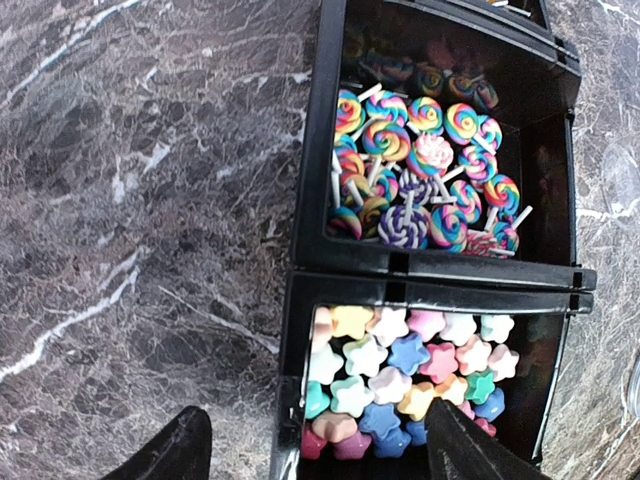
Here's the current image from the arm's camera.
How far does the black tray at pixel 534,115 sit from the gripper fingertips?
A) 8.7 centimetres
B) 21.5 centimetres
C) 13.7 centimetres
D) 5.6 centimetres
B
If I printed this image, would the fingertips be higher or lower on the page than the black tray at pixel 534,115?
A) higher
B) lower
B
